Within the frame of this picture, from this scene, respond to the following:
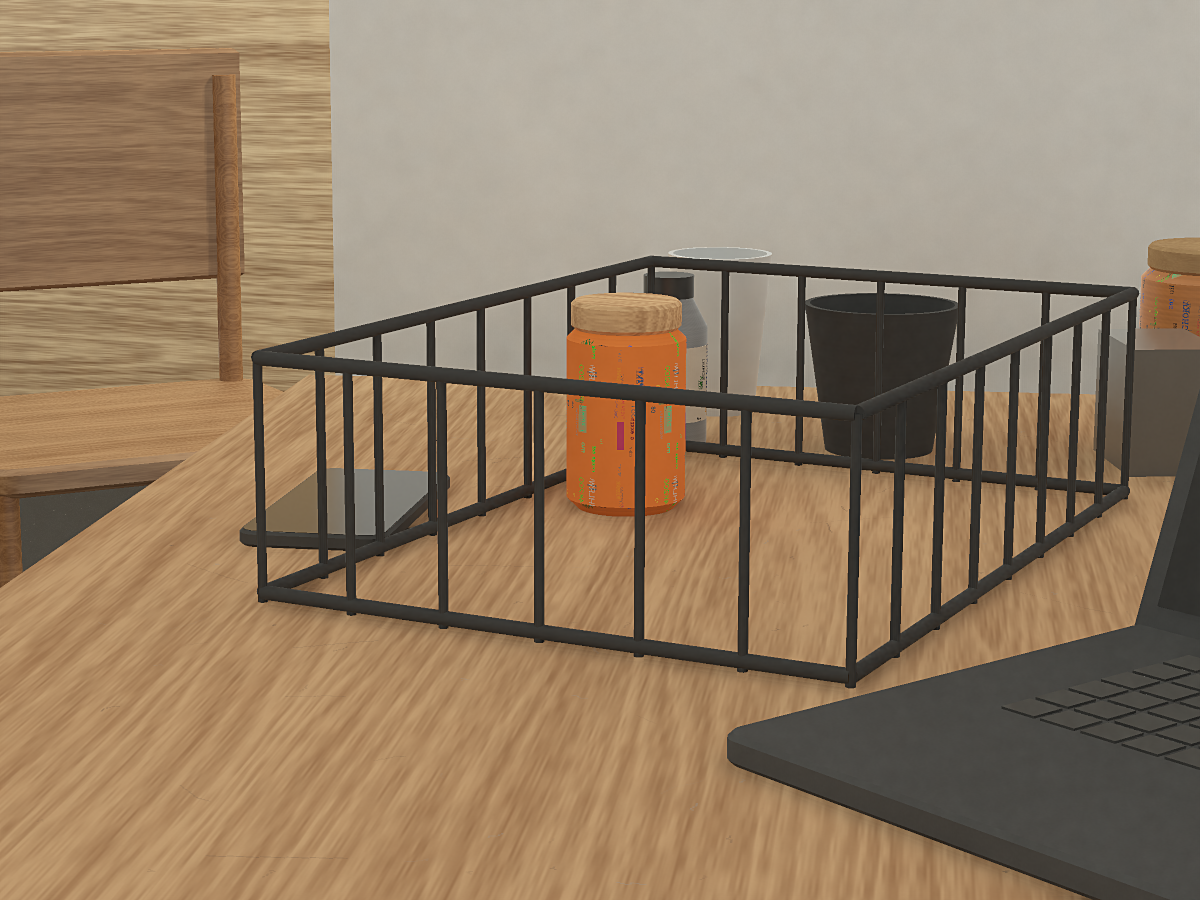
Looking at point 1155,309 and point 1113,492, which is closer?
point 1113,492

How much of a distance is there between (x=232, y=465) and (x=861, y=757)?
0.63 meters

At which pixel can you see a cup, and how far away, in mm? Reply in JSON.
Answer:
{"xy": [902, 363], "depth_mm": 1434}

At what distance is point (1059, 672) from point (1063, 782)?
0.13 metres

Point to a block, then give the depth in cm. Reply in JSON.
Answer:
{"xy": [1152, 399], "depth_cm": 140.0}

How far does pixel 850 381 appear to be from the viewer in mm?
1443

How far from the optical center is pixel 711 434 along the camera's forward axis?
60.10 inches

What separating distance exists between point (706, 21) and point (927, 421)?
448 mm

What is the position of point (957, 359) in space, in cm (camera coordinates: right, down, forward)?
(19.6, -5.0, 138.0)

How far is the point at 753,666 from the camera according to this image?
3.354 ft

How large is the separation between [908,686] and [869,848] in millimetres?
148

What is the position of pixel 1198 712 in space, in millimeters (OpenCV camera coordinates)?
(222, 97, 932)

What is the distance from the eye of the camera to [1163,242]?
150.9cm

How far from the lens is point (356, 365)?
108.6 cm

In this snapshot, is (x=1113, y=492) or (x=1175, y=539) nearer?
(x=1175, y=539)

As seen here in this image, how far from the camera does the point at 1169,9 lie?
173.9 cm

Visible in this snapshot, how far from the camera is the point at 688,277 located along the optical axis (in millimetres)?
1475

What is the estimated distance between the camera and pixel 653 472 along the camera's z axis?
4.260 ft

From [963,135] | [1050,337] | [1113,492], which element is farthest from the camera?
[963,135]
